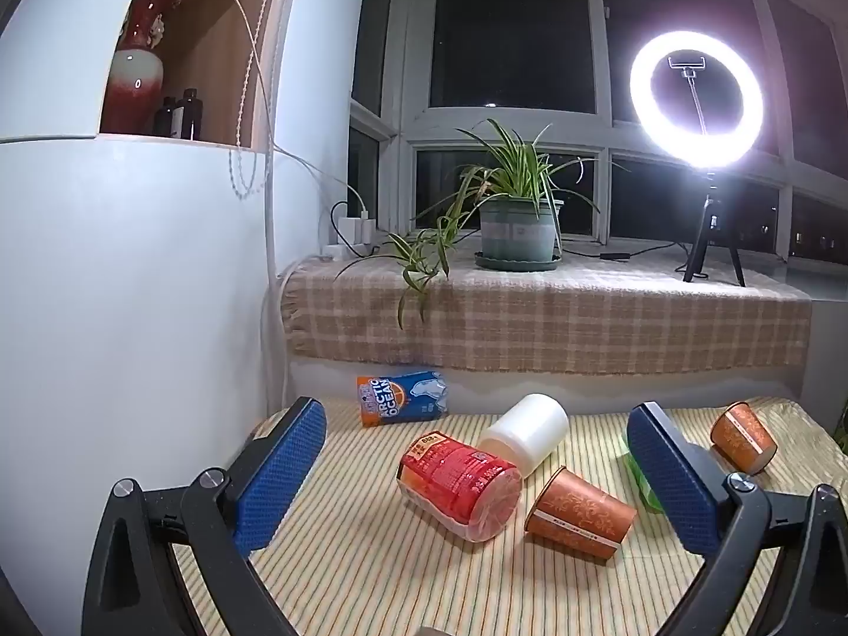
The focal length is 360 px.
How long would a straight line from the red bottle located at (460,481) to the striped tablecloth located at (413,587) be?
Around 4.1 in
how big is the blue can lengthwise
Around 4.6 in
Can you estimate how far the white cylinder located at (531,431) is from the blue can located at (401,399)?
Around 7.3 in
